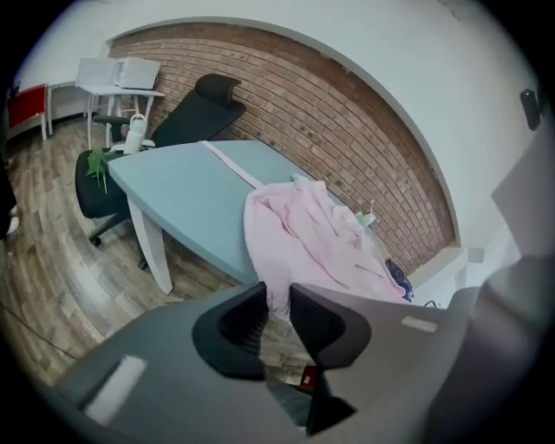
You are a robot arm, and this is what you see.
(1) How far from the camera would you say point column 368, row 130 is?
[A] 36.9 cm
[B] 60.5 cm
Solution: B
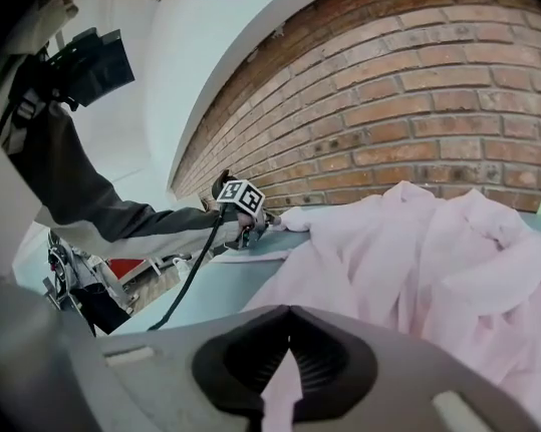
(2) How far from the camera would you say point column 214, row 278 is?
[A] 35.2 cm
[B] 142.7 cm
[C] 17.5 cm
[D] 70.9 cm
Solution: A
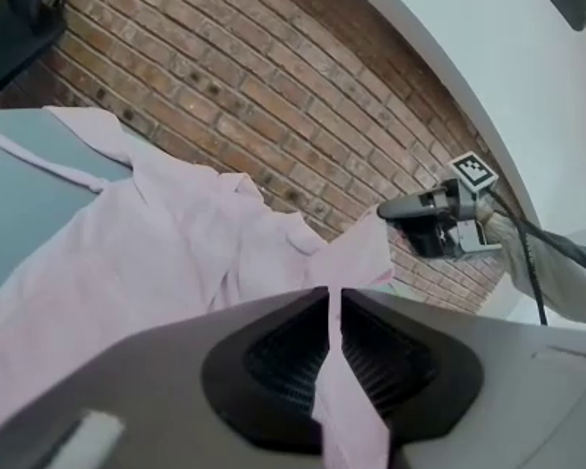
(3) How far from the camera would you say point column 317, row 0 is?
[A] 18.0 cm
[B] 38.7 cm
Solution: B
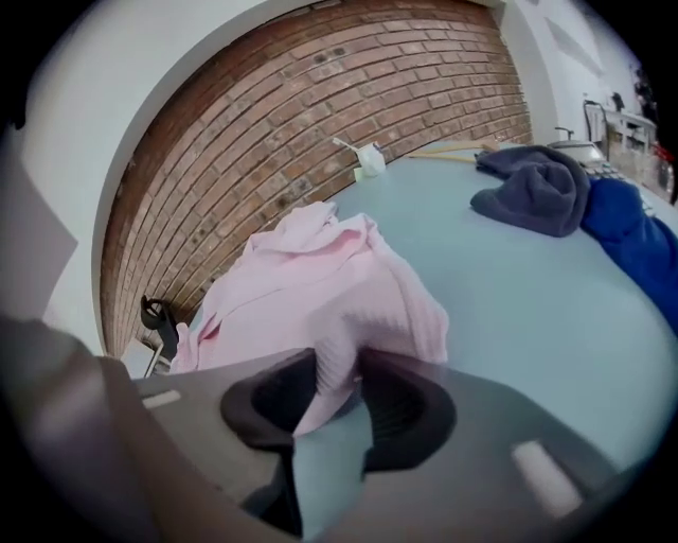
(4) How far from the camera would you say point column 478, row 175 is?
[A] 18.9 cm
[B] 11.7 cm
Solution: A
